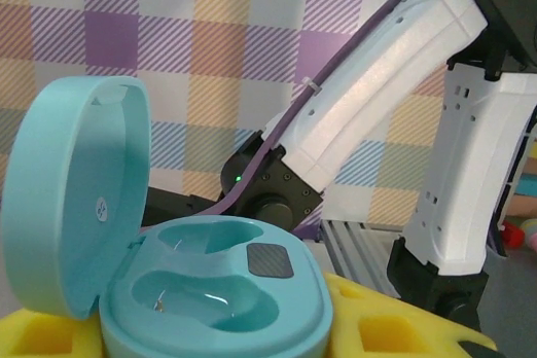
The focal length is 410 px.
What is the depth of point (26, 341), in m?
0.06
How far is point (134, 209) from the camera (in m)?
0.10
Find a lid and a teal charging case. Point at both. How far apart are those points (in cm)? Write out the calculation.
Lid: pixel (77, 176), depth: about 6.5 cm
Teal charging case: pixel (212, 305), depth: about 7.1 cm
Difference in the image plane: about 3.2 cm
Depth difference = 7.1 - 6.5 = 0.6 cm
Total distance = sqrt(difference in the image plane^2 + depth difference^2) = sqrt(3.2^2 + 0.6^2) = 3.3 cm
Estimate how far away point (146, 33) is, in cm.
65.9
